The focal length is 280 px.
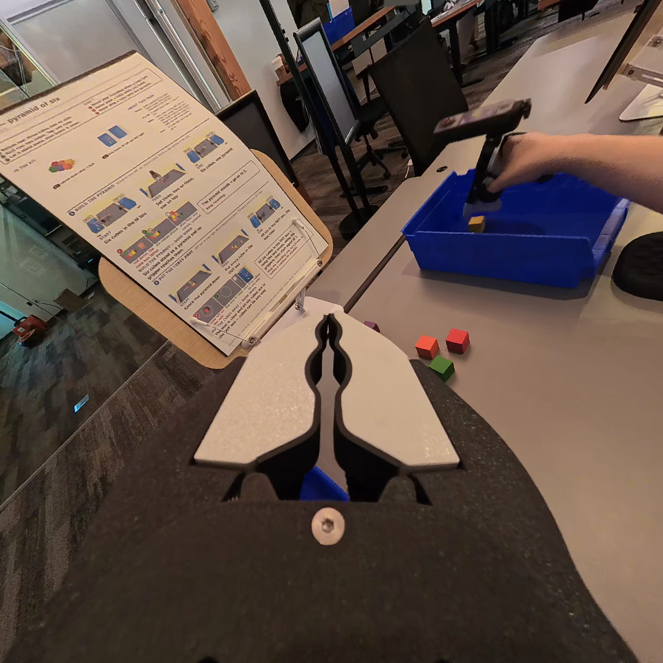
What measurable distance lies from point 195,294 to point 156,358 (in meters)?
2.491

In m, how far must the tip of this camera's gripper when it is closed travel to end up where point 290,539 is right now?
0.106

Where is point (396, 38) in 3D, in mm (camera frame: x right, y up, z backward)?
(604, 2709, -2569)

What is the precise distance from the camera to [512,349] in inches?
15.89

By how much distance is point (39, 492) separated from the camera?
78.15 inches

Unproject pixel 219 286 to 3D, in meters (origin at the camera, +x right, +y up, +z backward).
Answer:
(-0.179, 0.071, -0.443)

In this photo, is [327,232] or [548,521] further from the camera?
[327,232]

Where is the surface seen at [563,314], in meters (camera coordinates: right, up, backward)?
(0.337, 0.025, -0.404)

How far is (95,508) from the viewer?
5.310 feet

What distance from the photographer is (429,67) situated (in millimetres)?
1169

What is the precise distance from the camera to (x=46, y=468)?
7.047ft

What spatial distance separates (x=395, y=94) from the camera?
3.587 feet

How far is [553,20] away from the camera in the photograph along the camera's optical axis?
11.844ft

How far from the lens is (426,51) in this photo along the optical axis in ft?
3.798

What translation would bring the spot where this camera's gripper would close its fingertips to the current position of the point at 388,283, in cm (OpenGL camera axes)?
(12.7, 9.9, -47.4)

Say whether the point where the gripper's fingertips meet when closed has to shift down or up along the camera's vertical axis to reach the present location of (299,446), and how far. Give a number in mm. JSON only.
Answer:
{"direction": "down", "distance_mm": 36}

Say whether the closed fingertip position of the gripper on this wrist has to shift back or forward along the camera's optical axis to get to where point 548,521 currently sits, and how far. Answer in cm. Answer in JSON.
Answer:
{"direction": "back", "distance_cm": 9.0}

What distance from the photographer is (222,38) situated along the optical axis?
227.3 centimetres

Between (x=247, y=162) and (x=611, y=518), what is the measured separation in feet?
2.123

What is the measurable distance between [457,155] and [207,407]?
114.8cm

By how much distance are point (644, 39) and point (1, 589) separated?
339.7 centimetres

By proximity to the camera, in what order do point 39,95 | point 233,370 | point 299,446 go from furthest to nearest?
point 39,95 → point 233,370 → point 299,446

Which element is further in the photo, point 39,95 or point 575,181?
point 575,181

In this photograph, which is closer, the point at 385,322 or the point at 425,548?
the point at 425,548

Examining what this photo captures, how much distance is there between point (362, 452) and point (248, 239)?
0.464m

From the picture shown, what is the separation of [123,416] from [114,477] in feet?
1.776

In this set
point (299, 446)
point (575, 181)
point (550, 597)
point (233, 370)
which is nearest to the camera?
point (550, 597)
